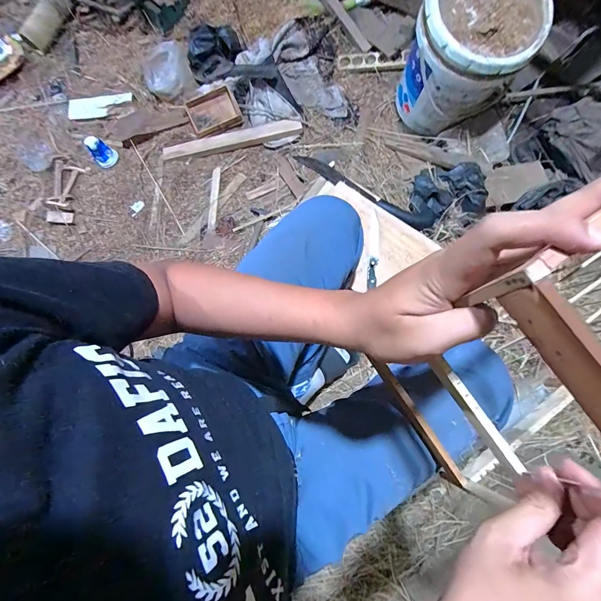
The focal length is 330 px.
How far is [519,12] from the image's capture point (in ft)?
2.689

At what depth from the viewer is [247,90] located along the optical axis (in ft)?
3.602

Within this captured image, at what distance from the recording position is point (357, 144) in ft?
3.583

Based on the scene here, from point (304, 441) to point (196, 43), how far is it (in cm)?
123.1

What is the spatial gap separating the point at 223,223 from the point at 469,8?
840 mm

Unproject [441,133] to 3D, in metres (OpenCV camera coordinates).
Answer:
(0.467, -0.554, 1.102)

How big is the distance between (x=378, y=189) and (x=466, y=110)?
33.1 centimetres

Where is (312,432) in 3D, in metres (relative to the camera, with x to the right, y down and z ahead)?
(0.017, 0.198, 0.497)

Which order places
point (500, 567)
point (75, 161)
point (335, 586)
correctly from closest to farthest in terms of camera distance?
point (500, 567) → point (335, 586) → point (75, 161)

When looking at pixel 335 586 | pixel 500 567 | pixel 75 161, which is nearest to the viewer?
pixel 500 567

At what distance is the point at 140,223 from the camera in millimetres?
1042

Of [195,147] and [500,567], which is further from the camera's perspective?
[195,147]

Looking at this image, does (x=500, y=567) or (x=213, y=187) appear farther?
(x=213, y=187)

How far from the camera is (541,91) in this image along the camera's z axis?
1.135 m

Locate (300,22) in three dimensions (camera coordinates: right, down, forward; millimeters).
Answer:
(-1, -936, 1118)

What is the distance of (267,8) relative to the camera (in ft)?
3.879

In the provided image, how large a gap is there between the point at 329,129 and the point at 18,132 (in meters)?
1.031

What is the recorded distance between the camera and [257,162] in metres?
1.089

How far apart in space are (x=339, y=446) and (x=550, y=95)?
139.0 cm

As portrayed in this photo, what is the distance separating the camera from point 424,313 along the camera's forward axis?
21.0 centimetres

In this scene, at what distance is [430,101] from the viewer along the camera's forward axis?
96.7 cm

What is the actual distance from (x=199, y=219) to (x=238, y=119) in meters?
0.347

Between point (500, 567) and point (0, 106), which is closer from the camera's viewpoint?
point (500, 567)
